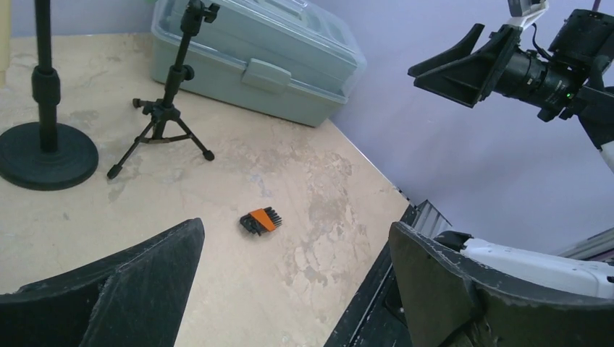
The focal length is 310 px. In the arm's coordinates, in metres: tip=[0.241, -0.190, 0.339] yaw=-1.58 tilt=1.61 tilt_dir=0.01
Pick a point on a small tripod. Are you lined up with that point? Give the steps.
Small tripod: pixel (161, 108)
Spot straight below the gripper: below the image
Offset right in the image ≈ -0.120 m
Offset up in the image ≈ 0.304 m
Image right, in the arm's axes = (cos(yaw), sin(yaw)) = (cos(-1.58), sin(-1.58)) = (-0.009, -1.000)
Image up, in the arm's axes = (-sin(yaw), cos(yaw)) = (1.000, -0.009)
Move = offset right · image right + offset up · image up = -0.120 · (-0.009, -1.000) + 0.304 · (1.000, -0.009) = (0.305, 0.117) m
New position = tip + move = (0.241, -0.190) + (0.305, 0.117) = (0.546, -0.073) m
Distance to move = √(0.305² + 0.117²) = 0.327 m
Lined up (within 0.02 m)? 0.327 ≥ 0.02, so no
